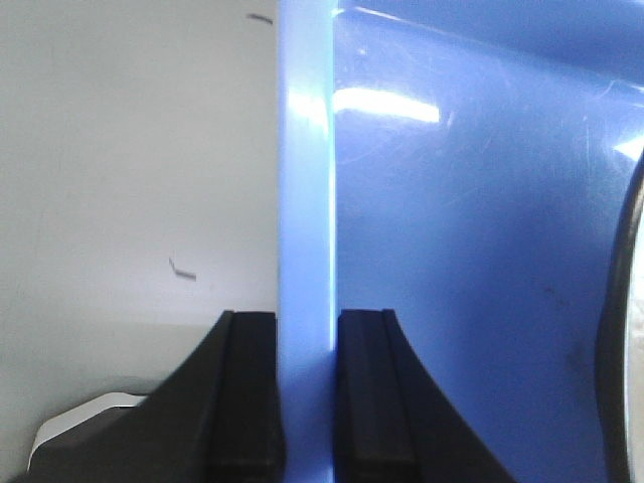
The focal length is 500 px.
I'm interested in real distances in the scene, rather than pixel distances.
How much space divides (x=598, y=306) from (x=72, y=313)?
3.257 ft

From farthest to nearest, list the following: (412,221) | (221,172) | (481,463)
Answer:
(221,172), (412,221), (481,463)

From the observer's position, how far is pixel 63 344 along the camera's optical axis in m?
0.98

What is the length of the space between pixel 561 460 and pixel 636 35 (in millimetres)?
179

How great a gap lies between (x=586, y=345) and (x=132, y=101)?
1.06m

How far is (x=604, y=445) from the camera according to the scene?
0.18m

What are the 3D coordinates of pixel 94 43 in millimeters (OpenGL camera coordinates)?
(-466, 378, -1078)

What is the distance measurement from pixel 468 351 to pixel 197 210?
3.142 ft

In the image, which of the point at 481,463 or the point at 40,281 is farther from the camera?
the point at 40,281

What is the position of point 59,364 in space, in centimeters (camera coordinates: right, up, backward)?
(-48.7, -28.3, -97.4)

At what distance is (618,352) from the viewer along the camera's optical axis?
14.5cm

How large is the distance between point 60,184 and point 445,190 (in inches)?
39.87

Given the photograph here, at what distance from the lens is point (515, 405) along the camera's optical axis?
19.5 cm

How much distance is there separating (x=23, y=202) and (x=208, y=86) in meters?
0.46

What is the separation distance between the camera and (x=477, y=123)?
186mm

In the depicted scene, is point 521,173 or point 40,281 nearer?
point 521,173

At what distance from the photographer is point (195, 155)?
110.4cm

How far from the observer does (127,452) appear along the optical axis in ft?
0.21

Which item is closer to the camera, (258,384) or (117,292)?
(258,384)

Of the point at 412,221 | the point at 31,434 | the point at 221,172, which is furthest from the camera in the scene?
the point at 221,172

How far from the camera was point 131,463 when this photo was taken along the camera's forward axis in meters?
0.06

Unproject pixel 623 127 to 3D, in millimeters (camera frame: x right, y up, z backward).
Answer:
(144, 42, -230)

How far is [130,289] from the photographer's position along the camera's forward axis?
1029mm
